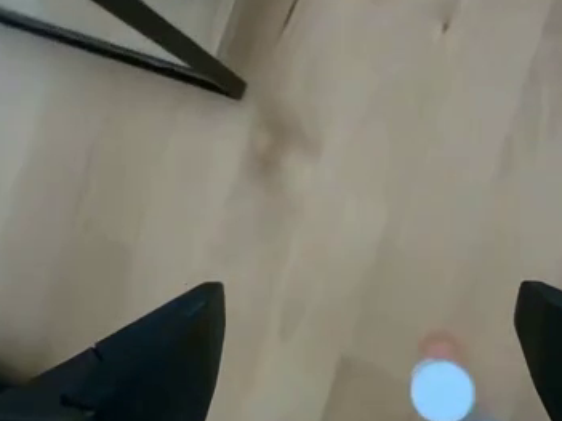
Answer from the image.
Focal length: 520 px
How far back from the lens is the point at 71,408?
6.0 cm
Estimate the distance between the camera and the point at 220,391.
30.6 cm
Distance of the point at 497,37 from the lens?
27.1 cm
